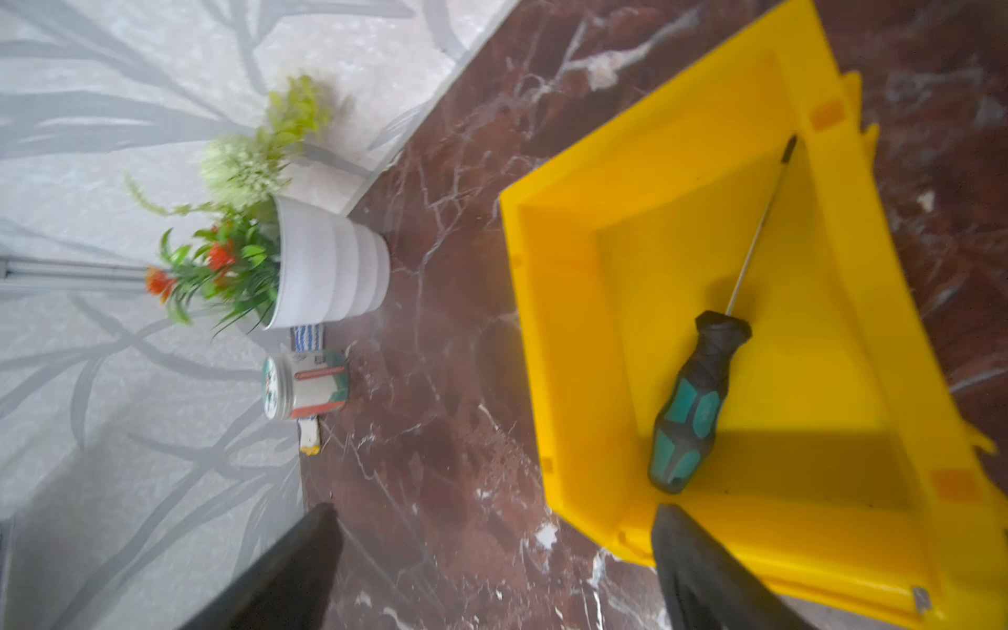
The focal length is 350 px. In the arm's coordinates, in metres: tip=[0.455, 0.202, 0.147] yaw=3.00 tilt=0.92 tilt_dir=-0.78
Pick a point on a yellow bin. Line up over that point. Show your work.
Yellow bin: at (841, 489)
Where the gripper would land: (661, 436)
Gap right in the image ≈ 0.061 m
Gap up in the image ≈ -0.011 m
Image right, in the arm's axes = (cos(yaw), sin(yaw)) = (cos(3.00), sin(3.00)) = (-0.990, 0.141)
Image up, in the arm's axes = (-sin(yaw), cos(yaw)) = (-0.141, -0.990)
Move = gap right × image right + gap up × image up = 0.061 × (-0.990, 0.141) + (-0.011) × (-0.141, -0.990) = (-0.059, 0.019) m
Goal = tip + move = (0.455, 0.202) + (-0.059, 0.019) = (0.396, 0.221) m
Distance to move = √((-0.059)² + 0.019²) = 0.062 m
Lined up before moving (within 0.02 m)? 0.062 ≥ 0.02, so no
